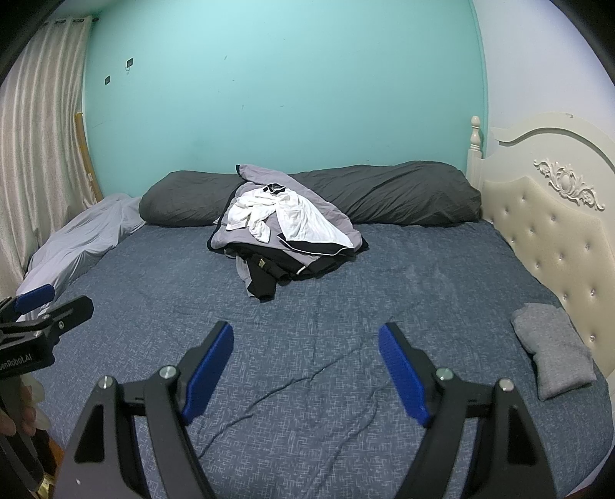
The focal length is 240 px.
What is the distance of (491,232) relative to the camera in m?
0.862

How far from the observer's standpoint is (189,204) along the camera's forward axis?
1.057m

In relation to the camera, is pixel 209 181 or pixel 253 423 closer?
pixel 253 423

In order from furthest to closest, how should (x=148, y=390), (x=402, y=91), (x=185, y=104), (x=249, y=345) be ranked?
1. (x=185, y=104)
2. (x=402, y=91)
3. (x=249, y=345)
4. (x=148, y=390)

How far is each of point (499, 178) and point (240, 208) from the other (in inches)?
46.92

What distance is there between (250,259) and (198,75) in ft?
3.904

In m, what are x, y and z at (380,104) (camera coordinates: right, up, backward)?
(0.385, 0.830, -0.976)

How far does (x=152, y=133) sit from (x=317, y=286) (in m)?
1.469

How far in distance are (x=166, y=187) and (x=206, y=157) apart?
0.312 meters

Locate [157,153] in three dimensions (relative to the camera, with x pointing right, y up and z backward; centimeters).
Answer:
(-98.4, 73.6, -121.5)

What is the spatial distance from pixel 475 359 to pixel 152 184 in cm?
190.4

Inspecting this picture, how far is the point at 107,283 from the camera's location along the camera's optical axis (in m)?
0.718

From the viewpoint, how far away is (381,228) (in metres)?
1.002

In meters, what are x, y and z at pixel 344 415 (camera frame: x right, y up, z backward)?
(0.074, -0.294, -0.388)

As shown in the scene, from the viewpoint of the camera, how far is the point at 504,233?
800 millimetres

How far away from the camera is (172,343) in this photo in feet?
1.708

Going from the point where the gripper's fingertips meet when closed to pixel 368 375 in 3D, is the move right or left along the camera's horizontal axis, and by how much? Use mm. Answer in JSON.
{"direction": "right", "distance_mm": 133}

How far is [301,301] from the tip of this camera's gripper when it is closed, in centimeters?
53.4

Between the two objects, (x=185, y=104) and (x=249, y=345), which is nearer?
(x=249, y=345)

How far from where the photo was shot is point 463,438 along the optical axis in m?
0.276

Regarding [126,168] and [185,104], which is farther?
[126,168]

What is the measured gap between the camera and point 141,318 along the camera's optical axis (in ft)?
1.921

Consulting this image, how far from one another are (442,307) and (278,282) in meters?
0.500

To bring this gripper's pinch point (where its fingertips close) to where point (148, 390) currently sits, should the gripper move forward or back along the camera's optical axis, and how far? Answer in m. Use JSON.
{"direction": "back", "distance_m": 0.066}

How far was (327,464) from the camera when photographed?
0.989 feet

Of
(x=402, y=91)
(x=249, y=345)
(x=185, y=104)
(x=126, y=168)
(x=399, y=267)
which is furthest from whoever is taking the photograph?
(x=126, y=168)

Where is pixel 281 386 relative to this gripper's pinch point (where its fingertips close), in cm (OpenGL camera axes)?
(-5.4, -21.9, -31.9)
